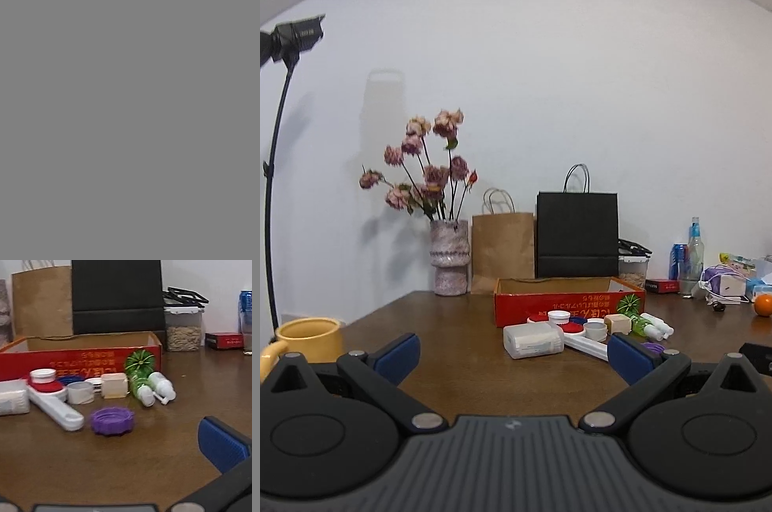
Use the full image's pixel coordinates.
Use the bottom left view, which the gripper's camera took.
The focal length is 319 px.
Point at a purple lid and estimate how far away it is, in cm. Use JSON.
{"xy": [111, 422], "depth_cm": 37.1}
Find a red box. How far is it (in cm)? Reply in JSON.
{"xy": [76, 355], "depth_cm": 58.2}
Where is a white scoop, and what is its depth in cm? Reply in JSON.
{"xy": [57, 413], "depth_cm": 41.7}
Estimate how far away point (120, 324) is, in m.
0.87
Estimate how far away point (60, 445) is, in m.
0.36
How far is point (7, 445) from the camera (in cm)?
36.0
